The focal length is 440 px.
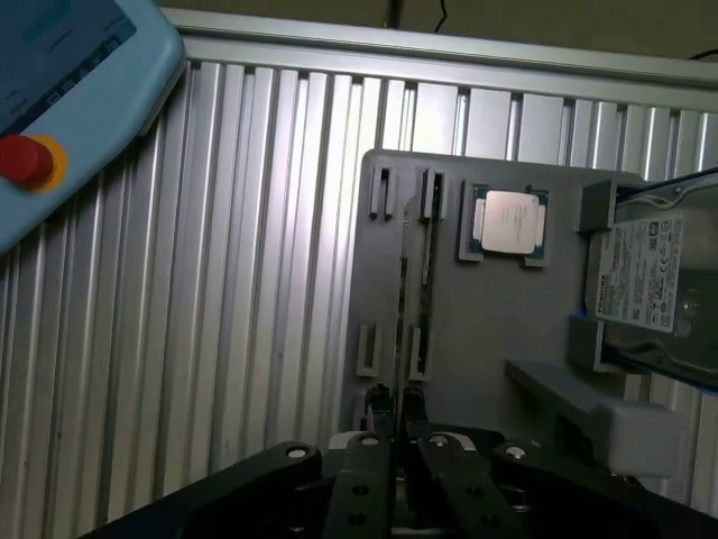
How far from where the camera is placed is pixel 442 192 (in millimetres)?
290

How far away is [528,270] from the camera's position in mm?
319

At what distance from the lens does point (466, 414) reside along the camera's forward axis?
12.59 inches

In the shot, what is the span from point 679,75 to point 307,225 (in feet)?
0.971

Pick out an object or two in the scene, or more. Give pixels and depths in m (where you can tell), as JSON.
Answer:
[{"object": "grey tray", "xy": [494, 337], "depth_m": 0.319}, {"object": "processor", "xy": [508, 221], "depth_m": 0.305}, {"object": "desk", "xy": [226, 281], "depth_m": 0.327}, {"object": "hard drive", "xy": [645, 275], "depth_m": 0.247}, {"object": "ram", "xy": [401, 293]}]

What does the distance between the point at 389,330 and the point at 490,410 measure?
0.094 m

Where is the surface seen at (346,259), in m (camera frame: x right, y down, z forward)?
(-0.009, -0.011, 0.327)

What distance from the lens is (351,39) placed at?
1.057ft

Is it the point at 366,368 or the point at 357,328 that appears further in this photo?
the point at 357,328

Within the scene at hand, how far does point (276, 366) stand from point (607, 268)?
238mm

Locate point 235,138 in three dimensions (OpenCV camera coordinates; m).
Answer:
(-0.091, -0.100, 0.325)

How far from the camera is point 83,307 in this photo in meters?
0.326

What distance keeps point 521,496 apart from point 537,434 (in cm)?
25.1

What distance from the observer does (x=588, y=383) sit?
1.056ft

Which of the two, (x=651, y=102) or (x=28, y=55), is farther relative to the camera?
(x=651, y=102)

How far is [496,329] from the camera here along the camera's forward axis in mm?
319

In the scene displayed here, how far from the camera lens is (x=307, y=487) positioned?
3.77 inches
